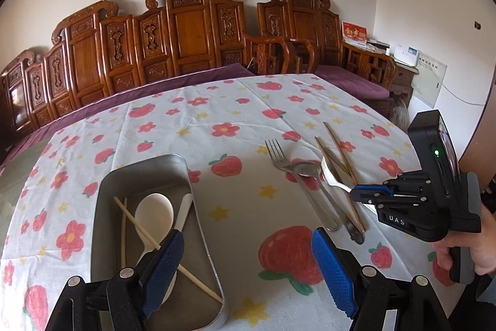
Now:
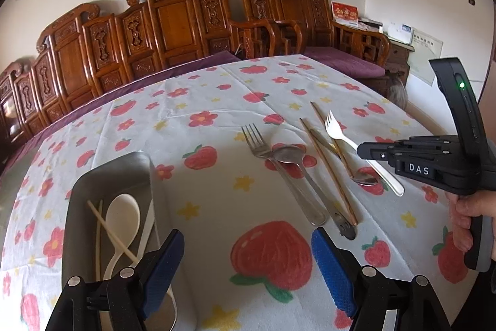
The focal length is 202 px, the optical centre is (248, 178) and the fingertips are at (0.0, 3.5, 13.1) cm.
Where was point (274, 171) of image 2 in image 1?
[294, 183]
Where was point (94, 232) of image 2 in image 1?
[119, 228]
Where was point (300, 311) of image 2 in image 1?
[319, 302]
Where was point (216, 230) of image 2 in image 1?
[245, 232]
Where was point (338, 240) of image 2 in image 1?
[347, 243]
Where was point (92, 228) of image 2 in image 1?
[117, 224]
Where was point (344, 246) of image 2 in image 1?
[347, 247]
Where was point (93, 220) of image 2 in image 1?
[118, 217]
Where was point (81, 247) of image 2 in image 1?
[109, 242]
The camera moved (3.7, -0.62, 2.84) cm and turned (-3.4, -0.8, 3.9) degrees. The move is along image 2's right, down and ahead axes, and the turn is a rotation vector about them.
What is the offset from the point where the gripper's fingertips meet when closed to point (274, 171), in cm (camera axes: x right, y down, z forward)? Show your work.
In image 1: (294, 183)
Lens distortion: small
Corrected for the turn = (294, 183) rotated by (3.4, 0.8, -3.9) degrees = (297, 168)
Shift in x = 297 - 274 = 23 px
Pixels from centre = 297 - 248 = 49 px
Depth = (focal length · move right - pixels from centre · move ahead) / shift = (202 · 3.7 - 49 · 2.84) / 23 = (747.4 - 139.16) / 23 = 608.24 / 23 = 26.4 cm
Right of the camera = (x - centre x) · depth / focal length = (274 - 248) · 26.4 / 202 = 3.4 cm
Down from the camera = (y - centre y) · depth / focal length = (171 - 178) · 26.4 / 202 = -0.9 cm
From the fingertips = (right, down, depth) - fingertips = (3.4, -0.9, 26.4) - (0.0, 3.5, 13.1) = (3.4, -4.4, 13.3) cm
Between the fingers? no
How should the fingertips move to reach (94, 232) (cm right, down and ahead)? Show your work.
In image 1: (119, 228)
Lens distortion: too large to triangulate
Depth ≈ 19.6 cm
Right of the camera ≈ -19.7 cm
Down from the camera ≈ 6.9 cm
From the fingertips = (right, down, depth) - fingertips = (-19.7, 6.9, 19.6) - (0.0, 3.5, 13.1) = (-19.7, 3.4, 6.5) cm
Between the fingers? no
